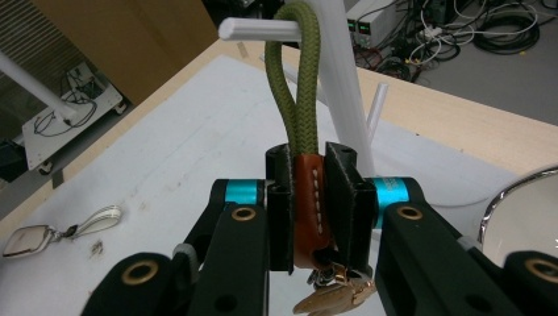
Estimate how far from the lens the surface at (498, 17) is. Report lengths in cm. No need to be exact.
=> It's about 119 cm away.
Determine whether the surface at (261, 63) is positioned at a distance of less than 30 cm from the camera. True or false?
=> false
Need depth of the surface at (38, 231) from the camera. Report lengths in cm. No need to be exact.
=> Close to 39 cm.
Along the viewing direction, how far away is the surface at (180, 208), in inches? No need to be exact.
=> 14 in, roughly.
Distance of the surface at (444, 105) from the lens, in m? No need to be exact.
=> The surface at (444, 105) sits about 0.33 m away.
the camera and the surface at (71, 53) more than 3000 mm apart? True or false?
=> false
